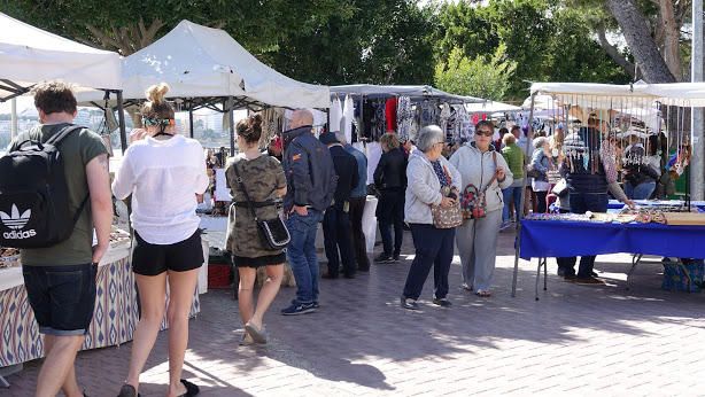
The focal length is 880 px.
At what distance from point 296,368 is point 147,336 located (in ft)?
4.31

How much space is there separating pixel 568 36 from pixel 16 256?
131 ft

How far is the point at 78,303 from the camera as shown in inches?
171

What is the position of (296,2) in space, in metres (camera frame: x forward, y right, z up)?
(13.77, -0.87, 3.05)

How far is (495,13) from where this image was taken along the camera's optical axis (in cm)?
4259

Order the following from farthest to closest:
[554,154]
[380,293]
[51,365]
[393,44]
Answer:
1. [393,44]
2. [554,154]
3. [380,293]
4. [51,365]

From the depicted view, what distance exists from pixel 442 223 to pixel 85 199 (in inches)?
158

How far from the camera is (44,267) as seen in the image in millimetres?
4273

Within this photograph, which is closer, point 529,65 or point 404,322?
point 404,322

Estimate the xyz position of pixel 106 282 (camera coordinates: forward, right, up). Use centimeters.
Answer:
(639, -178, -61)

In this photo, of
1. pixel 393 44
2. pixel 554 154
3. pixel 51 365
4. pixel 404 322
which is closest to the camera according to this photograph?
pixel 51 365

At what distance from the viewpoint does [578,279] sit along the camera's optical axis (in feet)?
31.3

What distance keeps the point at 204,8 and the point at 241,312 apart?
7355mm

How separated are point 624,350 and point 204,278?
12.5 ft

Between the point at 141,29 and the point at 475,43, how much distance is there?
30.7 meters

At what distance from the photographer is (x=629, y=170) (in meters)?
11.3

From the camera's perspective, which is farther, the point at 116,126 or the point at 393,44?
the point at 393,44

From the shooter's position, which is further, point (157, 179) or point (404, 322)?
point (404, 322)

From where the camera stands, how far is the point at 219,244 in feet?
30.3

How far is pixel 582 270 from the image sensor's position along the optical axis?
375 inches

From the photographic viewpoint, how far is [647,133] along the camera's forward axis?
33.5 ft

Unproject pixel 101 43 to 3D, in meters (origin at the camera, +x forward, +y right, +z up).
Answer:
(16.45, -4.68, 2.90)

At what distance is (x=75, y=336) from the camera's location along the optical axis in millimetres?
4348
